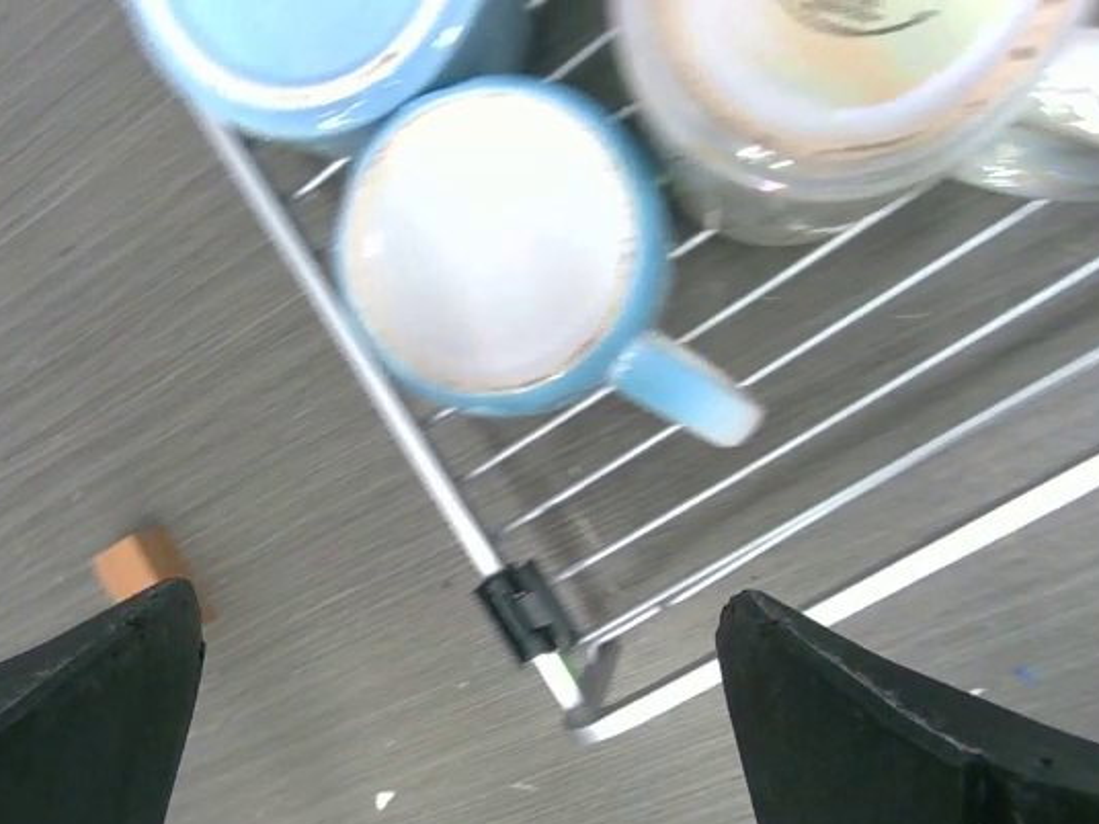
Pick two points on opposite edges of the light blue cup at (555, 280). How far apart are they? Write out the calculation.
Real span ≈ 7.6 cm
Edge pixels: (381, 361), (667, 230)
Span in the image = √((667 - 381)² + (361 - 230)²) = 315 px
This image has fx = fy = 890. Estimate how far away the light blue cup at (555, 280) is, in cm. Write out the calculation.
Depth = focal length · real span / span in the image = 890 · 7.6 / 315 = 21.5 cm
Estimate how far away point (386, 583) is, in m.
0.376
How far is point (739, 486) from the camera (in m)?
0.334
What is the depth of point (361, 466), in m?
0.370
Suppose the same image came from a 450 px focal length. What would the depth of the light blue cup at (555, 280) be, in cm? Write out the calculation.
Depth = focal length · real span / span in the image = 450 · 7.6 / 315 = 10.9 cm
